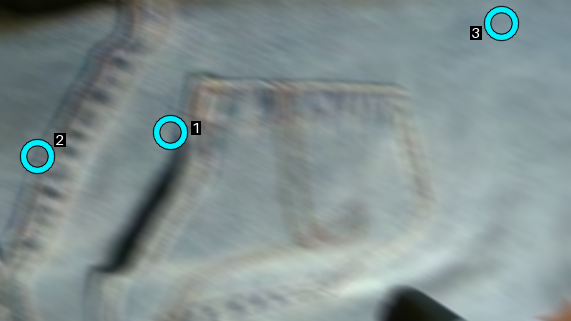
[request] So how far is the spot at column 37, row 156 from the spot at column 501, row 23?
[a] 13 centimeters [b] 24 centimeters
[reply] [b] 24 centimeters
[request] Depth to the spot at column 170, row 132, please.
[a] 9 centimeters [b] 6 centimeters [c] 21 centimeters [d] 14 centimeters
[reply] [c] 21 centimeters
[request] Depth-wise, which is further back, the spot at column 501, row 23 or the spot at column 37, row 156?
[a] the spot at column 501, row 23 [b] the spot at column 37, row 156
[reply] [a] the spot at column 501, row 23
